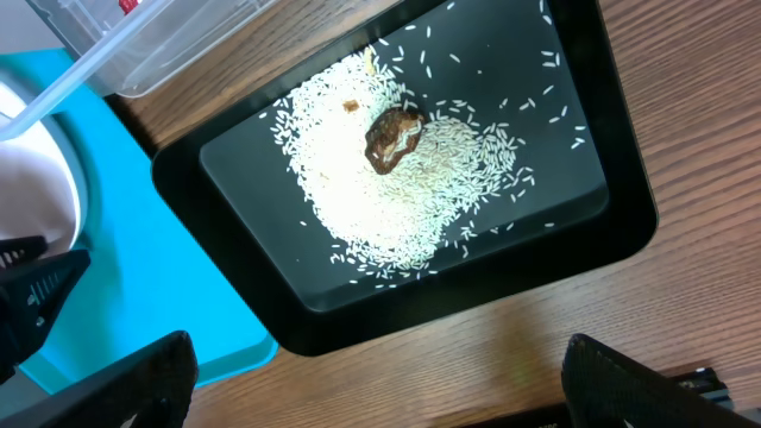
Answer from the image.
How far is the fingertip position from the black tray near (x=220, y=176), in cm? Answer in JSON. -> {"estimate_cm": 22.9}
